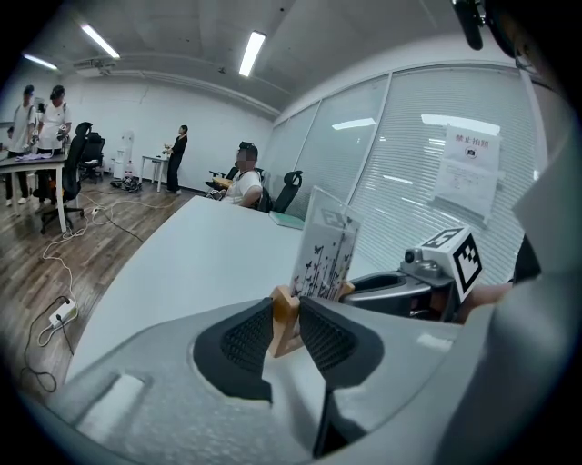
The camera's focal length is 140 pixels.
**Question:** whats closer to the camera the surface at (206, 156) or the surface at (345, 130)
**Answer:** The surface at (345, 130).

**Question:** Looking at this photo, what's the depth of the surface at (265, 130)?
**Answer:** 327.2 centimetres.

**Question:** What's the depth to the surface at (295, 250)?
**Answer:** 57.1 centimetres.

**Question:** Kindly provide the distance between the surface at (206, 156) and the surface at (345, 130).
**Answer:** 332.1 centimetres.

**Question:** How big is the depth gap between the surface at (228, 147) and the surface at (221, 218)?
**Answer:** 249.0 centimetres.

